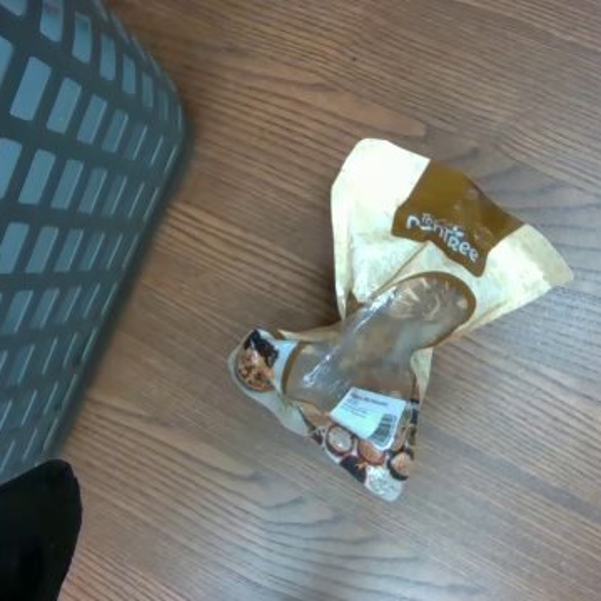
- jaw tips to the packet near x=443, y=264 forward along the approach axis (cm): 23.2
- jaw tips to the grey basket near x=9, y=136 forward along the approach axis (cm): 17.4
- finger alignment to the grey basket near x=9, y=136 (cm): 15.3 left, 3.4 up
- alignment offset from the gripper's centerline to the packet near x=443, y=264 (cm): 5.1 right, 5.0 down
